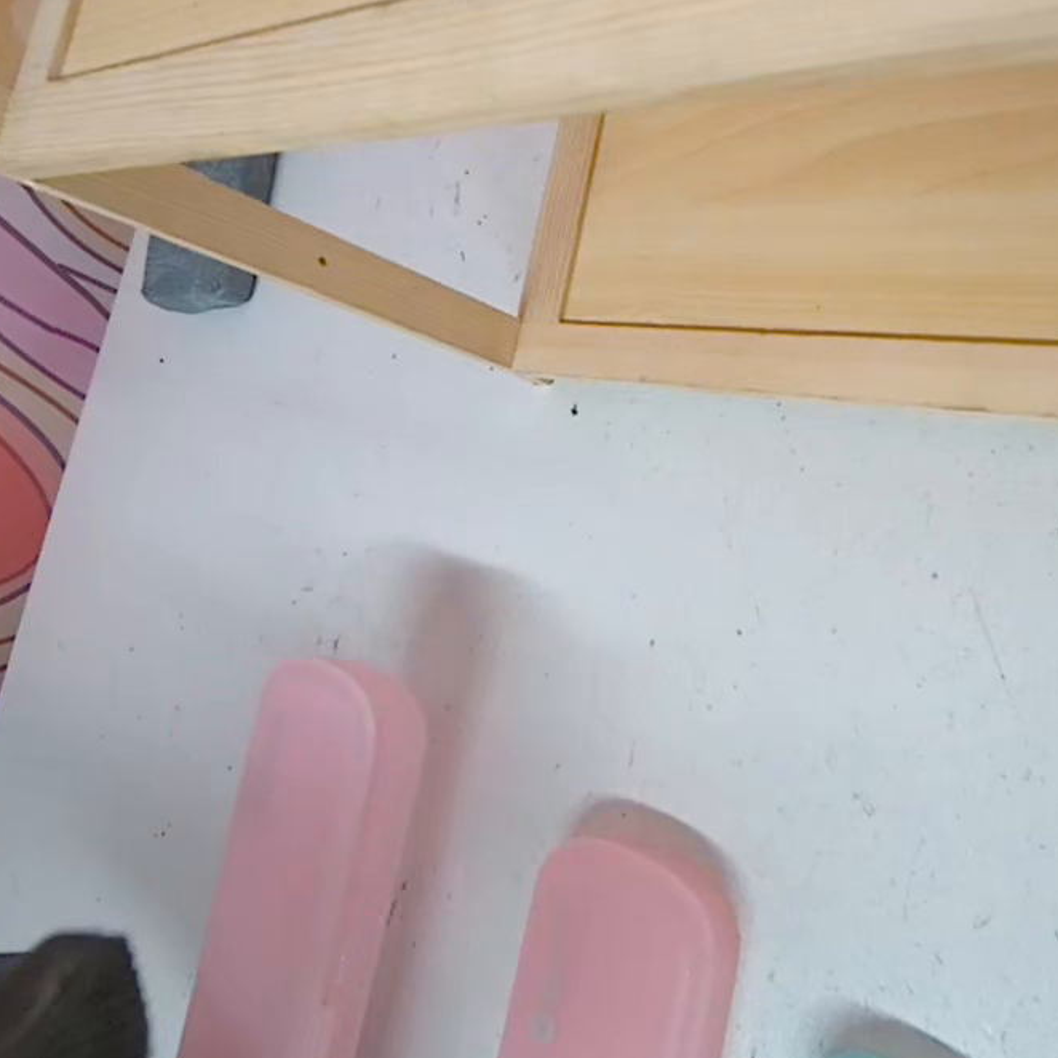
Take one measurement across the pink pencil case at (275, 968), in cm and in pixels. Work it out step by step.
True span: about 6.6 cm
Edges: (203, 952), (370, 990)
Apparent span = sqrt((370 - 203)^2 + (990 - 952)^2) = 171 px
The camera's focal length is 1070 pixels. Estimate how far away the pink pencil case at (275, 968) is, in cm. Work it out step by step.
Depth = focal length * true span / apparent span = 1070 * 6.6 / 171 = 41.3 cm
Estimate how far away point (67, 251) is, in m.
0.699
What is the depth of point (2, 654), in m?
0.689
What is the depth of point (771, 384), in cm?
34.3
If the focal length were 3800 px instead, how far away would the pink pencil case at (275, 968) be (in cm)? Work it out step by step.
Depth = focal length * true span / apparent span = 3800 * 6.6 / 171 = 146.7 cm
